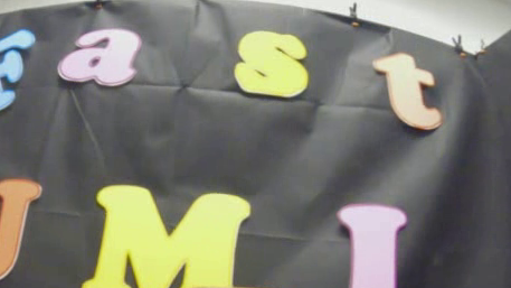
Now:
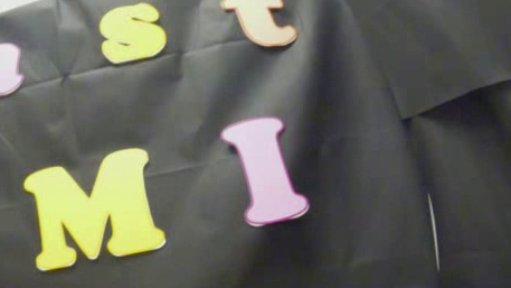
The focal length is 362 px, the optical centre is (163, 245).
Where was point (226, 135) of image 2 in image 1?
[344, 214]
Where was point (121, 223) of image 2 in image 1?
[195, 277]
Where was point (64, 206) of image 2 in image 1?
[136, 236]
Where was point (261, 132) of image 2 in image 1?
[381, 222]
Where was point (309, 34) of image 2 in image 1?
[453, 124]
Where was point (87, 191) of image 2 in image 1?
[169, 227]
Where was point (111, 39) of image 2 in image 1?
[247, 63]
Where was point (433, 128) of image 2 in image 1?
out of view
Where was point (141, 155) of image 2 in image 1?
[242, 206]
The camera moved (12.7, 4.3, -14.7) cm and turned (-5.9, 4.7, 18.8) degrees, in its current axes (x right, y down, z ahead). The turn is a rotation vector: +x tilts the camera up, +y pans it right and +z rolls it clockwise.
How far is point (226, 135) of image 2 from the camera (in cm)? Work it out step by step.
Same point in image 1: (344, 214)
Lens distortion: too large to triangulate
Depth by eye ≈ 90.0 cm
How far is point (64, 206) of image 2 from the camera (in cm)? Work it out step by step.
Same point in image 1: (136, 236)
Lens distortion: too large to triangulate
Depth by eye ≈ 98.0 cm
